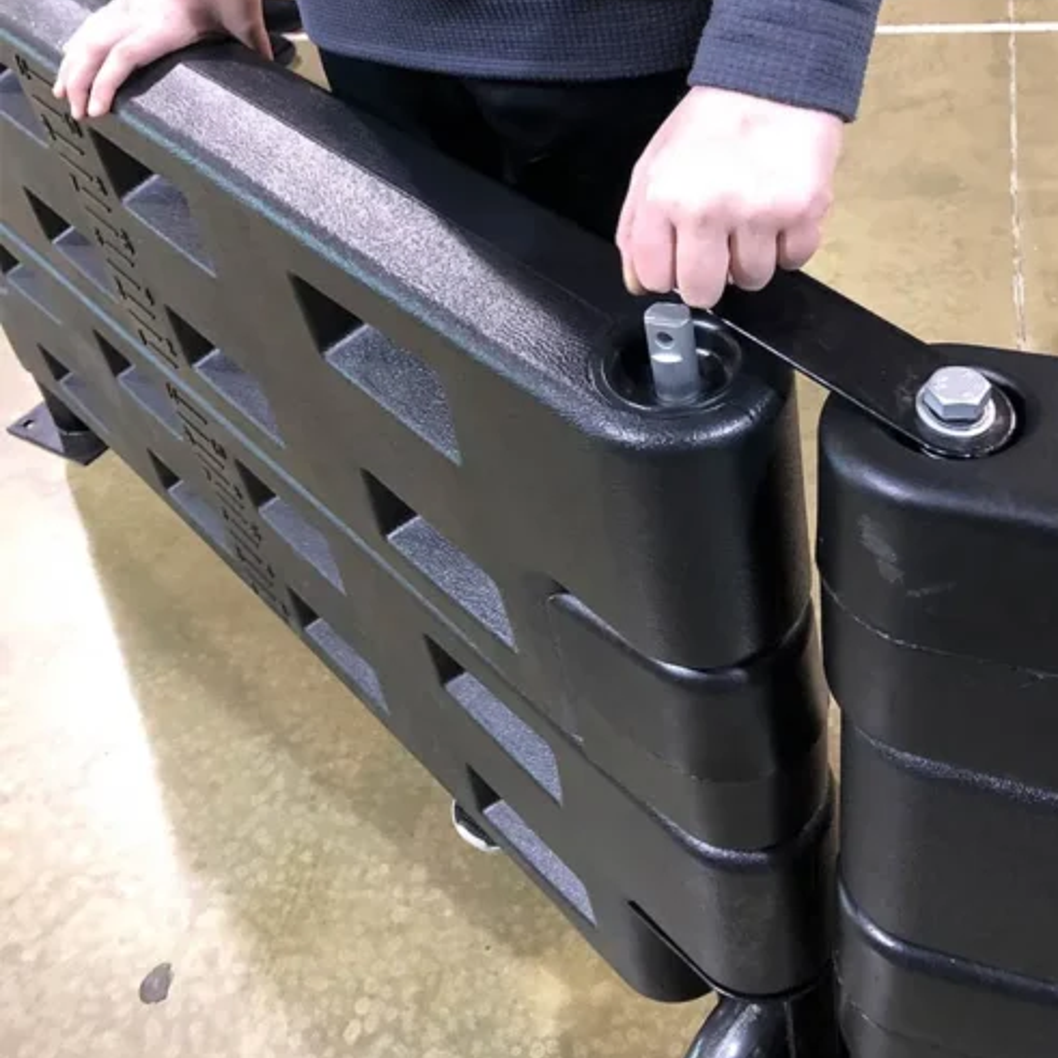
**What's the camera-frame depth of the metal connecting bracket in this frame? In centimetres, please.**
Roughly 108.0 centimeters.

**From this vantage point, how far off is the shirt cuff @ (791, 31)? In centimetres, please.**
Roughly 114.4 centimeters.

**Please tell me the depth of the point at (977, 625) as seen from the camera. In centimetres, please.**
Roughly 105.6 centimeters.

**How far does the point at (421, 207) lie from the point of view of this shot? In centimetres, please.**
Roughly 124.7 centimeters.

